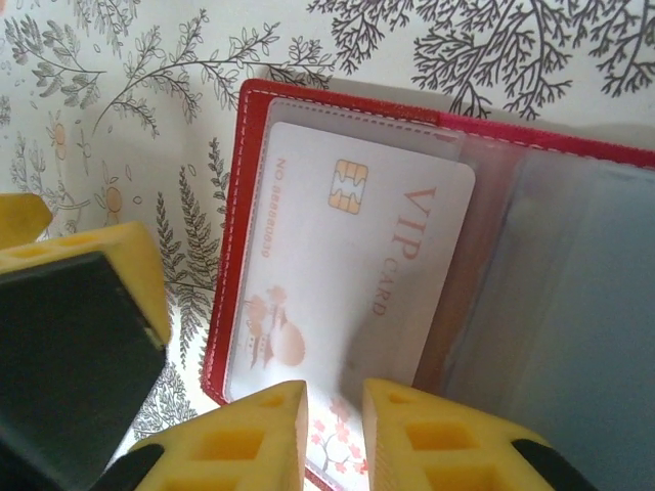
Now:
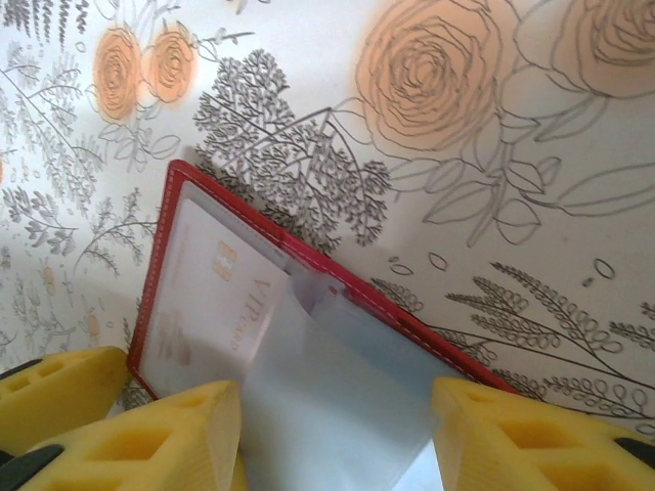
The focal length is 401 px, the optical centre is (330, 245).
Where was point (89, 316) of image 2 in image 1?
[109, 188]
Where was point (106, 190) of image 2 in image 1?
[154, 15]
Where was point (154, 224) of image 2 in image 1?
[223, 63]
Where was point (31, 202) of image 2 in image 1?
[42, 35]
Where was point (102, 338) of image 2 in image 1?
[125, 216]
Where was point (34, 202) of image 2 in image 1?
[46, 35]
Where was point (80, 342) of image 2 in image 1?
[94, 219]
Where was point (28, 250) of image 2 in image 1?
[34, 100]
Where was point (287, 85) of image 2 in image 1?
out of view
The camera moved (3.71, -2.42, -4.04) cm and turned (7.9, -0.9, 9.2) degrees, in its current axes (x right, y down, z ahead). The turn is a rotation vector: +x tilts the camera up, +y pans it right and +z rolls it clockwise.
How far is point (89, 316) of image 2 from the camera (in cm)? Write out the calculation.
Match in image 1: (109, 188)
Lens distortion: small
With the camera's turn undone = (109, 188) rotated by (-7.9, 0.9, -9.2) degrees = (116, 279)
Parallax in y = 279 - 316 = -37 px
Pixels from centre = 279 - 245 = 34 px
Depth = (focal length * move down - pixels from centre * move ahead) / parallax = (401 * (-2.42) - 34 * (-4.04)) / (-37) = (-970.42 - (-137.36)) / (-37) = -833.06 / (-37) = 22.5 cm
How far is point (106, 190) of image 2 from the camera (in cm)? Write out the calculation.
Match in image 1: (154, 15)
Lens distortion: small
With the camera's turn undone = (154, 15) rotated by (-7.9, 0.9, -9.2) degrees = (144, 112)
Parallax in y = 112 - 190 = -78 px
Pixels from centre = 112 - 245 = -133 px
Depth = (focal length * move down - pixels from centre * move ahead) / parallax = (401 * (-2.42) - (-133) * (-4.04)) / (-78) = (-970.42 - 537.32) / (-78) = -1507.74 / (-78) = 19.3 cm
